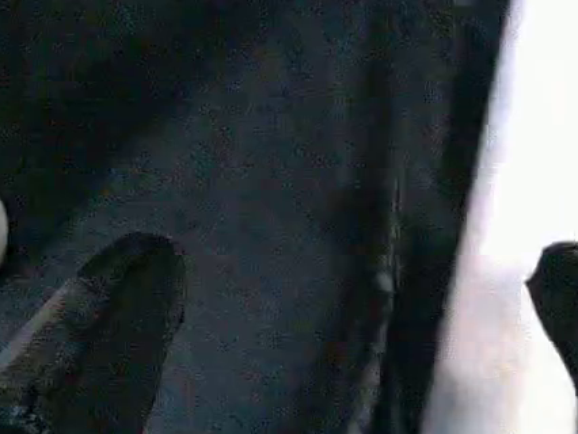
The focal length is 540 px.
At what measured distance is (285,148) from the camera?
0.665 feet

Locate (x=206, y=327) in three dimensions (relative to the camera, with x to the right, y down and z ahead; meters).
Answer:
(-0.027, 0.037, 0.184)

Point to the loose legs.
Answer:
(501,292)

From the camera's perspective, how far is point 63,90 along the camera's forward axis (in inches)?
8.48

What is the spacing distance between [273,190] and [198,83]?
5.4 centimetres

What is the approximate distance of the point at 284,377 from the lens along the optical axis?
177 mm

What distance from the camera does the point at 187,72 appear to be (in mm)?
215

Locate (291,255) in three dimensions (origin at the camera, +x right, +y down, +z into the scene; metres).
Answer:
(0.001, 0.014, 0.190)

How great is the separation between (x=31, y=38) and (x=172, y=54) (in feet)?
0.191

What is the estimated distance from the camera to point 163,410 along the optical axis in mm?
179

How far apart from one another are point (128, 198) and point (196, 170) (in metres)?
0.026

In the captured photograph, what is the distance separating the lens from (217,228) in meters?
0.195

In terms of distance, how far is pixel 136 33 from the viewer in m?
0.222

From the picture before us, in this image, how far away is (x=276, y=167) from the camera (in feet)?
0.658

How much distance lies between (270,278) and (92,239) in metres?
0.065
